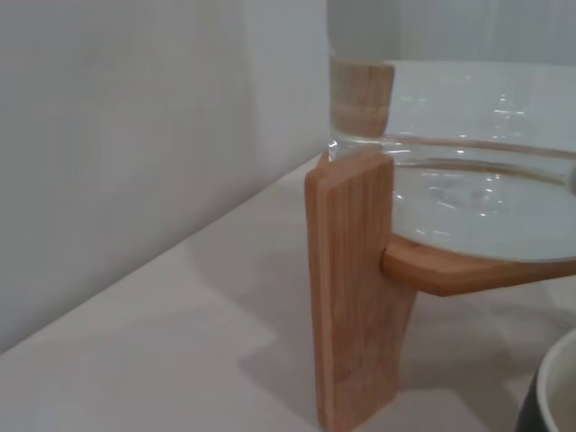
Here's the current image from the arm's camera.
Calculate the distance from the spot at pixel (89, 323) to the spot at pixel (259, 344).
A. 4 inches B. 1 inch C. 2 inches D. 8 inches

A

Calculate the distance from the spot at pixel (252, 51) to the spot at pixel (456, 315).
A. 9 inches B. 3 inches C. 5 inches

A

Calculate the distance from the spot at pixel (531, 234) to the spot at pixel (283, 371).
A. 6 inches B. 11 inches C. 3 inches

A

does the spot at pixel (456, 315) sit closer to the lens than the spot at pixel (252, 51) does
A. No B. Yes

B

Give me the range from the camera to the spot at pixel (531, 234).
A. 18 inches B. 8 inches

B

